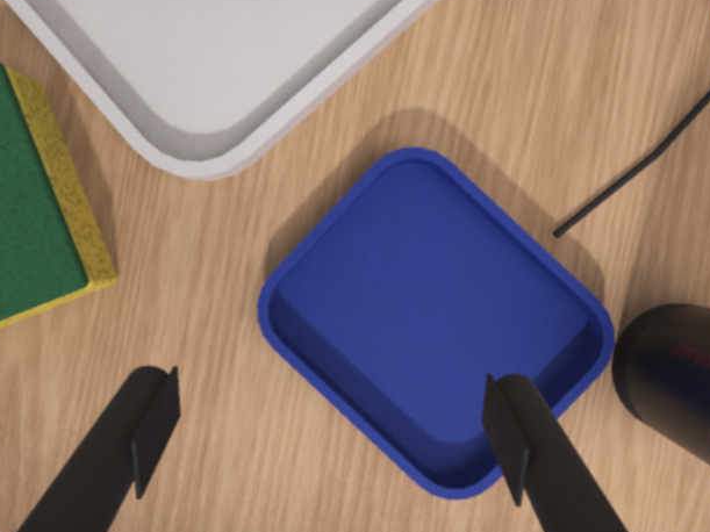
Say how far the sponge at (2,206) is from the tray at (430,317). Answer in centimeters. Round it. 19
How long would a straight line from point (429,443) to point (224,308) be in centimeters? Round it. 11
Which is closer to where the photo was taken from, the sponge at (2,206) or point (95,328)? sponge at (2,206)
